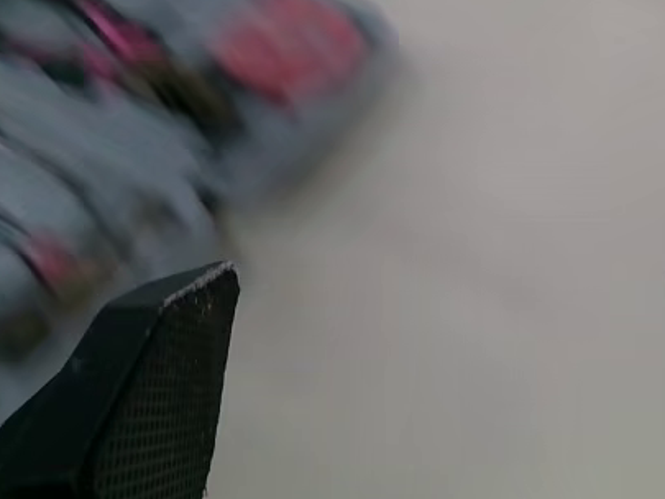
- the spot at (74, 187) depth (from camera) (mm): 226
- the spot at (171, 247) camera depth (mm): 218
- the spot at (137, 360) → the spot at (207, 36) length (mm): 222
- farther from camera (the spot at (123, 447) vs the spot at (63, 228)): spot at (63, 228)
- the spot at (137, 360) compared to the spot at (222, 115), nearer: spot at (137, 360)
- the spot at (207, 36) distance to camera (mm): 265
